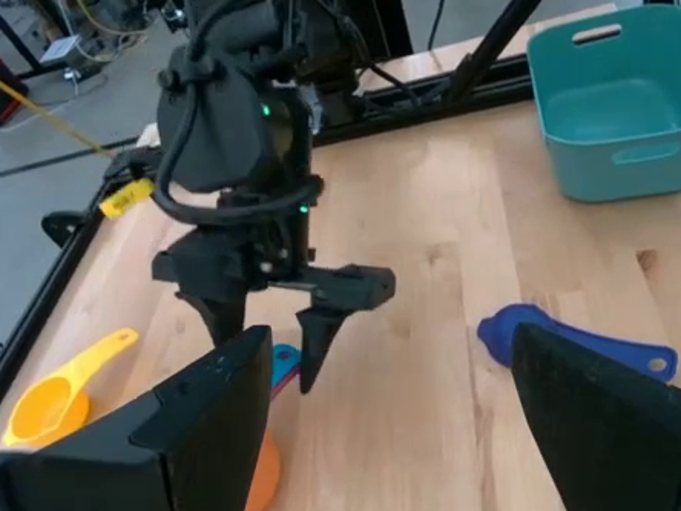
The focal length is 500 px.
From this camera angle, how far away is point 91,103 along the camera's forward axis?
11.260ft

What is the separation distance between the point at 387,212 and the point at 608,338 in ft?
0.811

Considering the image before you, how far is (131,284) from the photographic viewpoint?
58.7 cm

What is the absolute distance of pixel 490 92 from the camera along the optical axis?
0.575 metres

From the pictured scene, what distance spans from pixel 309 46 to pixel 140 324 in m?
0.360

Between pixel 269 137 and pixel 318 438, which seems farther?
pixel 318 438

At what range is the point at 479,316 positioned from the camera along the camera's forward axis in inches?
16.01

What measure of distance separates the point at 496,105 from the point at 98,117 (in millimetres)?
3246

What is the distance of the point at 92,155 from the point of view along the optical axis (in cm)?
288.7

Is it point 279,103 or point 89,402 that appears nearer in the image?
point 279,103

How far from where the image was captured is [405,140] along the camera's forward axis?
1.962 ft

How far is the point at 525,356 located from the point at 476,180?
43.9cm

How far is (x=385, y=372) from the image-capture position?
401 millimetres

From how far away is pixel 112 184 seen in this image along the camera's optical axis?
2.392 ft

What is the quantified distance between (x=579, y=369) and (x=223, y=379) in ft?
0.186

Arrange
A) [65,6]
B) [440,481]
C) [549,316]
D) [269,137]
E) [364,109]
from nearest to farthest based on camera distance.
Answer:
[269,137], [440,481], [549,316], [364,109], [65,6]

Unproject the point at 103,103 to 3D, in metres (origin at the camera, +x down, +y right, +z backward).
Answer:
(-1.019, -1.590, -3.358)

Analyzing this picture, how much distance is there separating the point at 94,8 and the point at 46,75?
74.1 cm

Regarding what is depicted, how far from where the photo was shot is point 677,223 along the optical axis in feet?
1.322

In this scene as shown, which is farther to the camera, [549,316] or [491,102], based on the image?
[491,102]

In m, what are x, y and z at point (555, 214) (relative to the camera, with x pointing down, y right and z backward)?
(-0.038, 0.197, -0.450)

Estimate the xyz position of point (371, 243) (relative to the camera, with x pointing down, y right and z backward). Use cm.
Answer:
(-1.2, 3.2, -50.3)

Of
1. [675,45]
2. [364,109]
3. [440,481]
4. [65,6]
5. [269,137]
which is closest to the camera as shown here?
[269,137]
